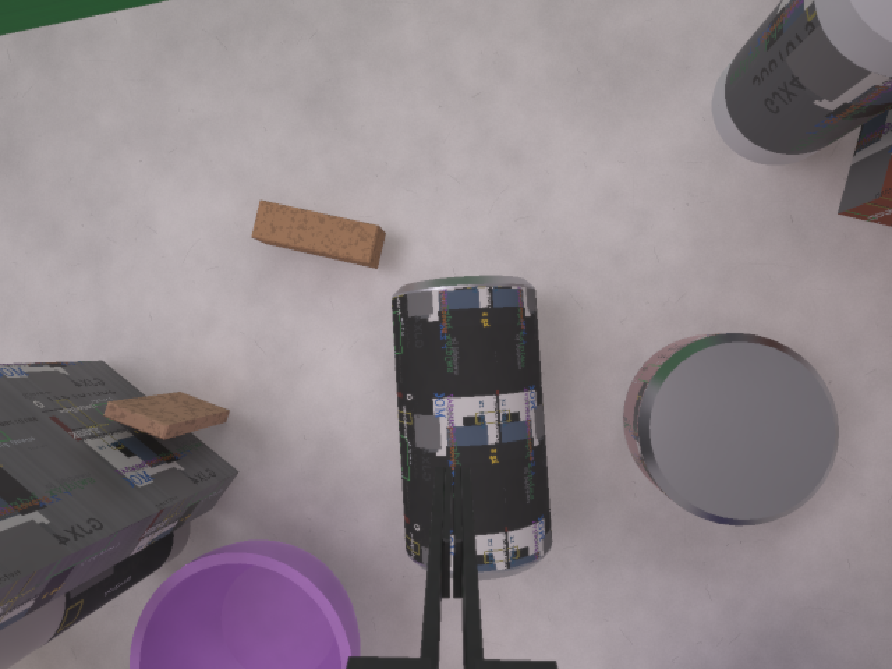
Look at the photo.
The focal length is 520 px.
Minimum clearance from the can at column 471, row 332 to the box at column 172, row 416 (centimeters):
10 centimetres
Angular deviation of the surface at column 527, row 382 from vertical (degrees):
38°
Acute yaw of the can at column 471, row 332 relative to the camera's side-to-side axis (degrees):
87°
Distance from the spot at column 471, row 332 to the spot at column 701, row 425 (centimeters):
11 centimetres
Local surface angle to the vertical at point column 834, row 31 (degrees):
0°
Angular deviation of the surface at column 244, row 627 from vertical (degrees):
90°
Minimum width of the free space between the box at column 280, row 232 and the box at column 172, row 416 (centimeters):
9 centimetres
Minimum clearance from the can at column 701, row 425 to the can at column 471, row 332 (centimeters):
4 centimetres
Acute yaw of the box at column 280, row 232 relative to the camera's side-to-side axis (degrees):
13°
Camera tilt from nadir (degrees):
5°
